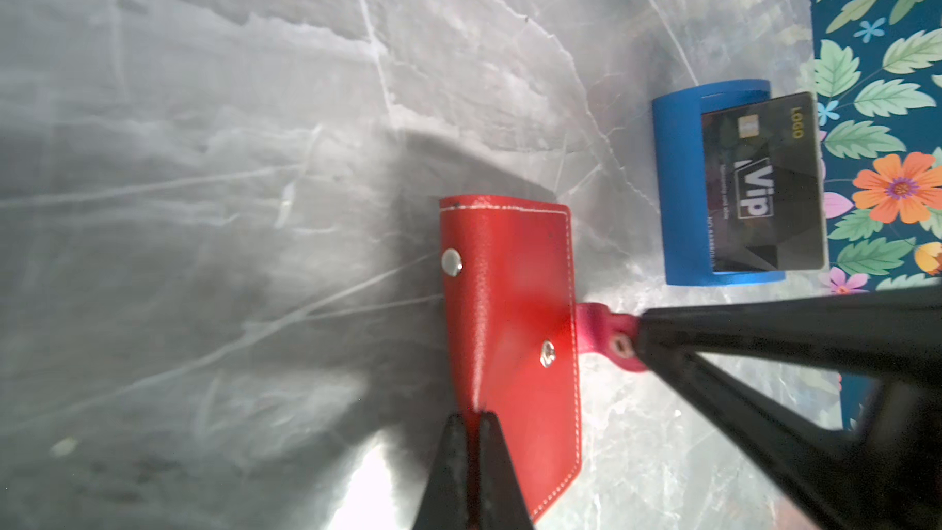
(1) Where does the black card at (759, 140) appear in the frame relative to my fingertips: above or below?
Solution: The black card at (759, 140) appears above the fingertips in the frame.
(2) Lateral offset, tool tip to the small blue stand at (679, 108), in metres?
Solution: Close to 0.120m to the right.
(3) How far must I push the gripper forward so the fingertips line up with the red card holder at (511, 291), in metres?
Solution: 0.026m forward.
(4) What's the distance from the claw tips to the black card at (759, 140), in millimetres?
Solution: Around 209mm to the black card at (759, 140).
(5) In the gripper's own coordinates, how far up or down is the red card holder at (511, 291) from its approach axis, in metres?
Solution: It's 0.026m up.
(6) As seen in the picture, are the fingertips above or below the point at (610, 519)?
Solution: The fingertips appear above the point at (610, 519) in the picture.
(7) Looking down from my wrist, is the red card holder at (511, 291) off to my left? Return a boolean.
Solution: False
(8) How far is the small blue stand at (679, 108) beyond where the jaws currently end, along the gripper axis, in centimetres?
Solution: 14.7cm forward.
